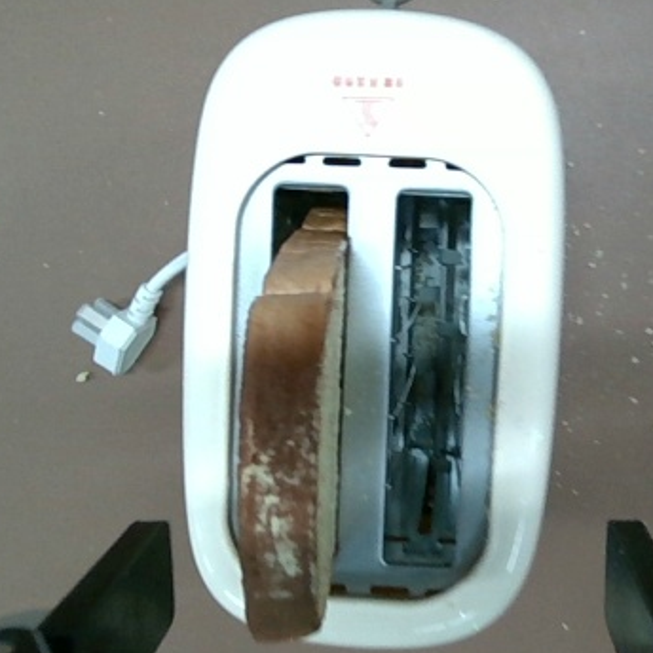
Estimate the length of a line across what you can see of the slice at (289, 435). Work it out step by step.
Actual size: about 11.6 cm
Opposite edges: (281, 639), (297, 233)
Size in pixels = sqrt((297 - 281)^2 + (639 - 233)^2) = 406 px
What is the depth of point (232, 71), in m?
0.243
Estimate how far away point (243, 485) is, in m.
0.173
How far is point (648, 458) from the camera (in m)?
0.406
